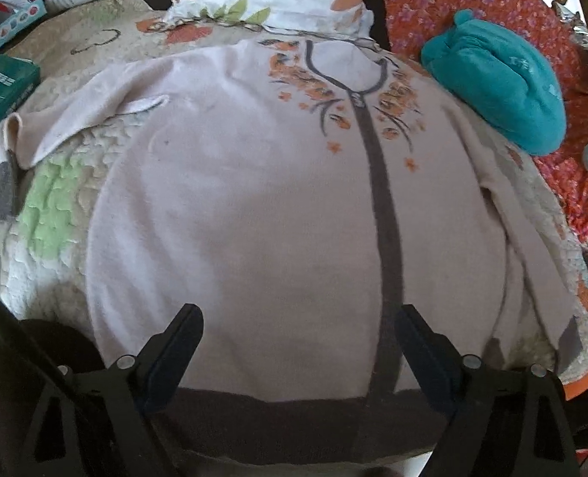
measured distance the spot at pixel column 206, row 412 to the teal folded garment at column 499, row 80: 62.3 cm.
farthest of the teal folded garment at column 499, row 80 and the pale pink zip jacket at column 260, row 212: The teal folded garment.
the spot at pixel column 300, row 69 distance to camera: 30.9 cm.
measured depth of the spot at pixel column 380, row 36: 45.3 cm.
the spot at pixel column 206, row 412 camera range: 12.4 cm.
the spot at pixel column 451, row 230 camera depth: 21.4 cm.
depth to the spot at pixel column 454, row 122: 31.6 cm.
